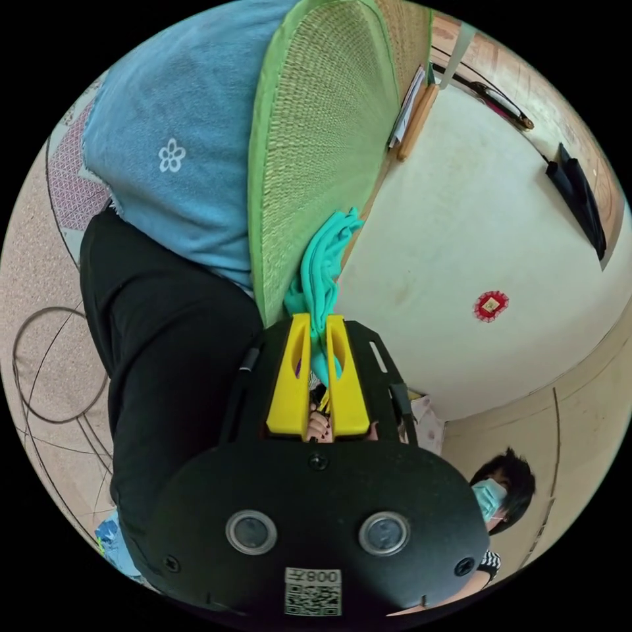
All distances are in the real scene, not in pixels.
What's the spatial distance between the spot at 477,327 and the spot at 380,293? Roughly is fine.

Roughly 88cm

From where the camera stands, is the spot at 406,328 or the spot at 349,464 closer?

The spot at 349,464

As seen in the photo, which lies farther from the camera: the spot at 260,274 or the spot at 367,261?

The spot at 367,261

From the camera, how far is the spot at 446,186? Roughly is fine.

Roughly 70cm

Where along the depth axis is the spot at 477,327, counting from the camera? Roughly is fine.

Roughly 118cm

